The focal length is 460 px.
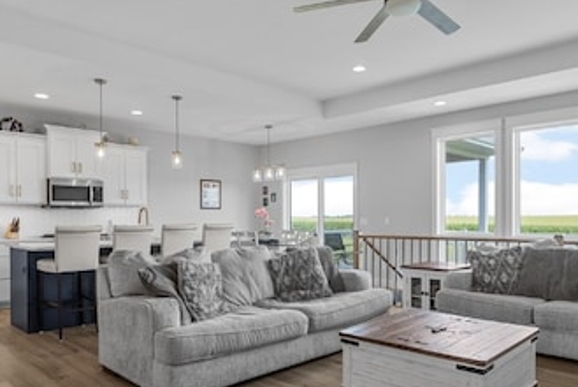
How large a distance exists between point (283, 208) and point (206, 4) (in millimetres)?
5830

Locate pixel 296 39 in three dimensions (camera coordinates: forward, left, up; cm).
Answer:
(457, -9, 148)

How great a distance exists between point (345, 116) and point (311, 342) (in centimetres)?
407

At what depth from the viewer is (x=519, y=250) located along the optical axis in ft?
14.0

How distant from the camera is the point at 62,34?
4373 mm

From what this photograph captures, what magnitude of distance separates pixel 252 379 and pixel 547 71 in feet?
13.8

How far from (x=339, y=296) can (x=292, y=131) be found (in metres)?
4.65

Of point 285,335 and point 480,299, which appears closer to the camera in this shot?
point 285,335

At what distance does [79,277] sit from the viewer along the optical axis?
16.4 feet

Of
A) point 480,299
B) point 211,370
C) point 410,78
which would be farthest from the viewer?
point 410,78

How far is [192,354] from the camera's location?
2.77 m

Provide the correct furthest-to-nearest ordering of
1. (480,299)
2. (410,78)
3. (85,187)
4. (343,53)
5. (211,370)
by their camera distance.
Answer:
(85,187) → (410,78) → (343,53) → (480,299) → (211,370)

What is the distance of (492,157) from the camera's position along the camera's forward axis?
6.15m

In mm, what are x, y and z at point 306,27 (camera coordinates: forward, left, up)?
(4282, -180, 1501)

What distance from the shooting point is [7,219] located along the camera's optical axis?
21.9 feet

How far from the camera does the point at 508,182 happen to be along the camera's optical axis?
5.89 metres

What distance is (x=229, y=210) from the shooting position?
9485mm

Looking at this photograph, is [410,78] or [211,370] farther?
[410,78]

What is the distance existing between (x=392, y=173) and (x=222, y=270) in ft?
13.9

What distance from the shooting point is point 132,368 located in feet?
10.2

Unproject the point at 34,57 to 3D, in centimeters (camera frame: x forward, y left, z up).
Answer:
(450, 236, 125)

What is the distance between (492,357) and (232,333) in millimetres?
1587

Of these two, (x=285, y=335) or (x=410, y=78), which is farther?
(x=410, y=78)
